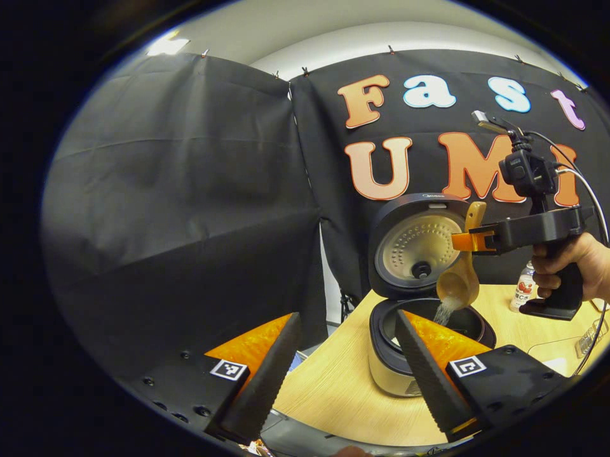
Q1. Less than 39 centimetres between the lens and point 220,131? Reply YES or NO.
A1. NO.

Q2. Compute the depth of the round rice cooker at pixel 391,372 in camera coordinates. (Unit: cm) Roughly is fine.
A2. Approximately 22 centimetres.

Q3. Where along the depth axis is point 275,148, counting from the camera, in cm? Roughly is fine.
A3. 92 centimetres, roughly.

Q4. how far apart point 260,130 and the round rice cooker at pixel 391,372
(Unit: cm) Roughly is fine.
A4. Best guess: 107 centimetres.

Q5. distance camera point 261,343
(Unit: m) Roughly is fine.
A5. That's 0.10 metres.

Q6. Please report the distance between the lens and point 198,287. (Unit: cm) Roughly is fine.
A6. About 60 centimetres from the camera.

